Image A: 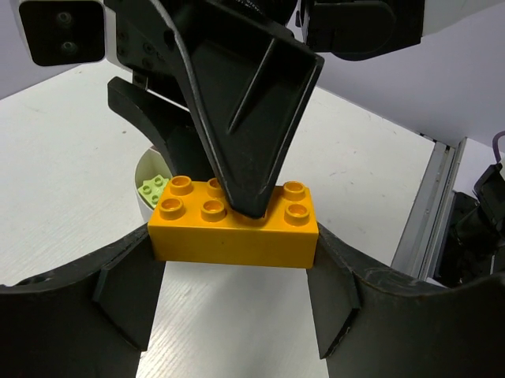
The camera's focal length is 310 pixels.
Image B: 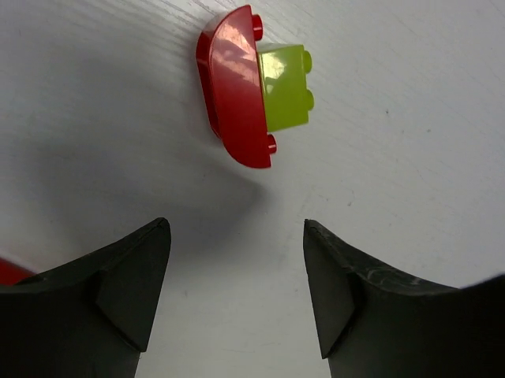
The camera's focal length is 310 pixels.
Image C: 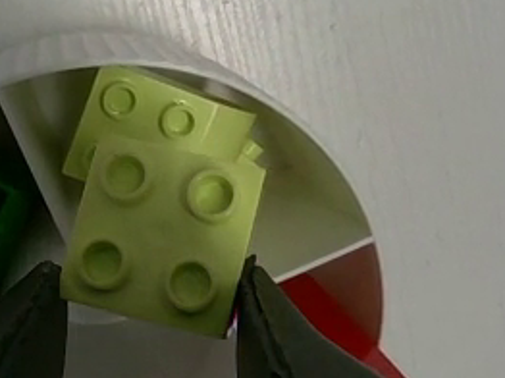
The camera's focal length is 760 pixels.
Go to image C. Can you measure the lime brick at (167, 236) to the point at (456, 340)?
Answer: Approx. 23.7 cm.
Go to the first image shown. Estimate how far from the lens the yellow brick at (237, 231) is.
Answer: Approx. 11.4 cm.
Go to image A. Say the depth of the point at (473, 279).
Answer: Approx. 44.4 cm.
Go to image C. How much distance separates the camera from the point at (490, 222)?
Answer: Approx. 32.4 cm.
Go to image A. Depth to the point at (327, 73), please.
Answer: Approx. 73.9 cm.
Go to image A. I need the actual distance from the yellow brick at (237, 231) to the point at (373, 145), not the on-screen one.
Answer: Approx. 57.0 cm.
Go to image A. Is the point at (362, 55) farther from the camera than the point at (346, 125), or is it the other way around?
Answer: The point at (346, 125).
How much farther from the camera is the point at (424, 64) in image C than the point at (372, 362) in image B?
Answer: 22.2 cm.
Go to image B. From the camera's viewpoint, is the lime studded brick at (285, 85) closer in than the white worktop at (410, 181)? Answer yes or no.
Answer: Yes.
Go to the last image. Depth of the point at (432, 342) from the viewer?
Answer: Approx. 33.6 cm.
